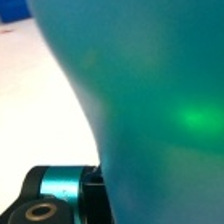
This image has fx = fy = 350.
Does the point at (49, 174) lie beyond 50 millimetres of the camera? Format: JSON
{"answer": true}
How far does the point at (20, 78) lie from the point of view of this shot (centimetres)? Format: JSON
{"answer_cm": 31.3}
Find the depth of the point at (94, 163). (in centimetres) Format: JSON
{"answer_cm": 24.2}
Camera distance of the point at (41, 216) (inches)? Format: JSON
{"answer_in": 2.8}
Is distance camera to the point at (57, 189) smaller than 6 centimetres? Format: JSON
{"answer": false}
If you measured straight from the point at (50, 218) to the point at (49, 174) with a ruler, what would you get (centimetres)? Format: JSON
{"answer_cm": 2.2}
